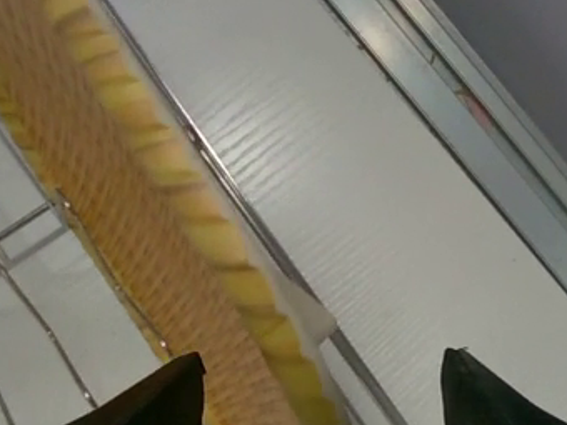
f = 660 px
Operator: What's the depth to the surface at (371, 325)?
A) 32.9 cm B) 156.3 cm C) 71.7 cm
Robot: A) 32.9 cm
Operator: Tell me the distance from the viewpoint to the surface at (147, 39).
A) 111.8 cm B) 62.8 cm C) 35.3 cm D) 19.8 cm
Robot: C) 35.3 cm
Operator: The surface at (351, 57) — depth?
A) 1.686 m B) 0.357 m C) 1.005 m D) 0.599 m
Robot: B) 0.357 m
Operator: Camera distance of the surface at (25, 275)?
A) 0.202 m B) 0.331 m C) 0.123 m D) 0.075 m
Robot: B) 0.331 m
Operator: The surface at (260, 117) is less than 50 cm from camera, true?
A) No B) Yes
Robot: B) Yes
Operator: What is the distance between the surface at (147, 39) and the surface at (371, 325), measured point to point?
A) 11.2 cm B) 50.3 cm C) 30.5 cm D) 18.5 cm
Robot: D) 18.5 cm
